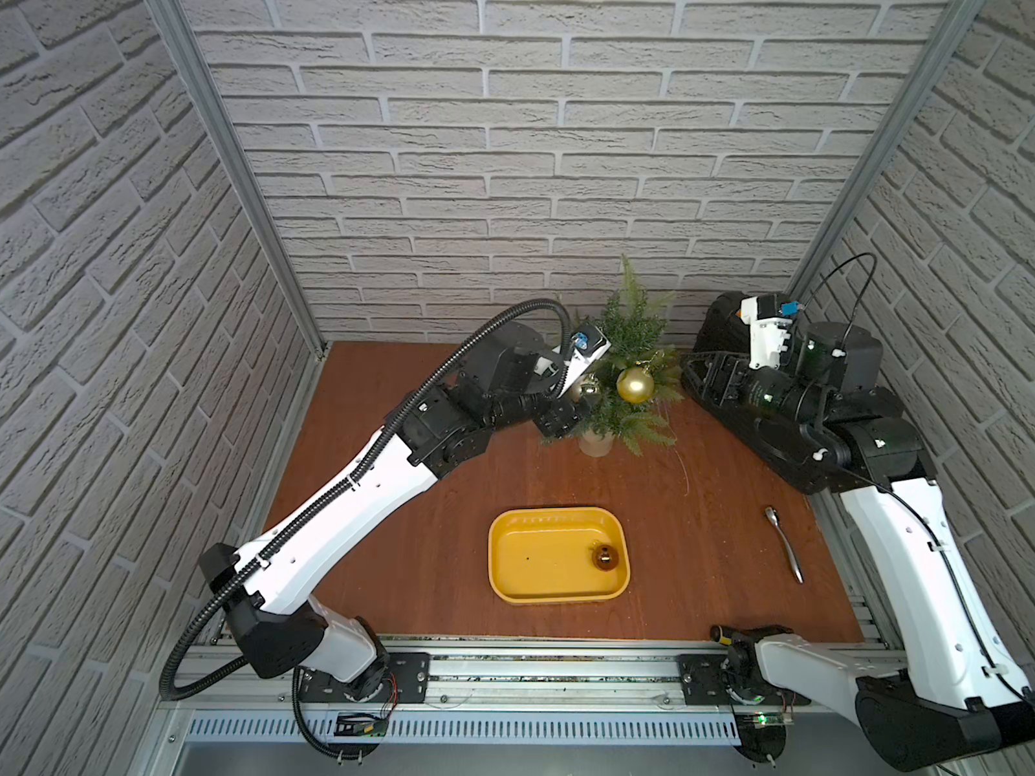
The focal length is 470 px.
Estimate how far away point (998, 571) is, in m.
0.66
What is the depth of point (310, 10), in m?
0.72
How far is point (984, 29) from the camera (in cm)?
68.4
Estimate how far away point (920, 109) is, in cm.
79.1
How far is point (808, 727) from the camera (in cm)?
72.1
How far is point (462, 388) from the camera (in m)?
0.48
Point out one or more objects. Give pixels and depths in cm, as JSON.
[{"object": "metal spoon", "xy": [772, 513], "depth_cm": 92.1}, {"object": "white tree pot", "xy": [592, 446], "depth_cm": 100.3}]
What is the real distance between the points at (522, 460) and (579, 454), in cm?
12.6
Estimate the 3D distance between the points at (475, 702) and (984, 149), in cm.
112.7
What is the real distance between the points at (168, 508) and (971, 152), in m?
1.35
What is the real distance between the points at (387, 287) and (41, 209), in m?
0.65
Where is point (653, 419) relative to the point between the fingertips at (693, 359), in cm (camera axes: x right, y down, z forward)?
-1.1, 9.4, 16.1
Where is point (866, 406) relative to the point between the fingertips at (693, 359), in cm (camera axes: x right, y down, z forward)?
10.4, 6.1, -19.3
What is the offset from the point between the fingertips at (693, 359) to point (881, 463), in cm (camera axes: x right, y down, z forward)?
8.3, 11.3, -24.1
